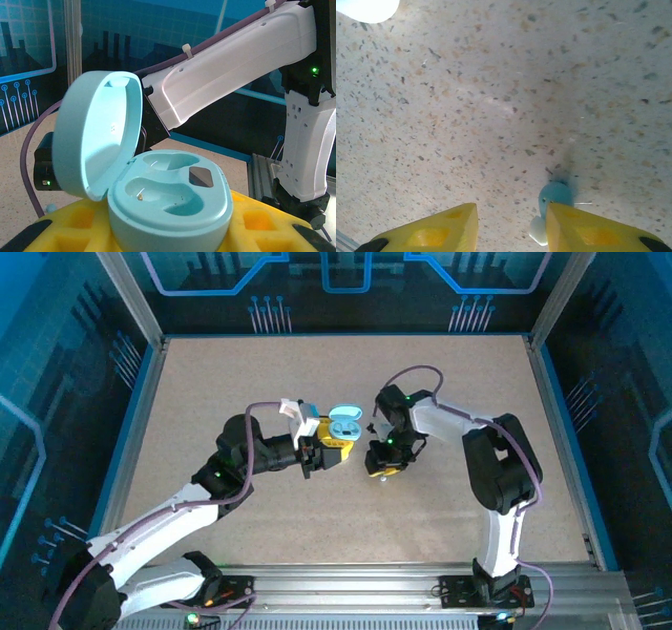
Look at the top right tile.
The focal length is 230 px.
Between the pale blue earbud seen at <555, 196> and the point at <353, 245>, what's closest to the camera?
the pale blue earbud seen at <555, 196>
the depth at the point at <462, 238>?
66 mm
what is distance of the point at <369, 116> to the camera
138 mm
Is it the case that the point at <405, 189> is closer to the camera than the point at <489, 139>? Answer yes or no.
no
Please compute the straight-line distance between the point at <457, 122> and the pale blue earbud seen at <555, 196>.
57 mm
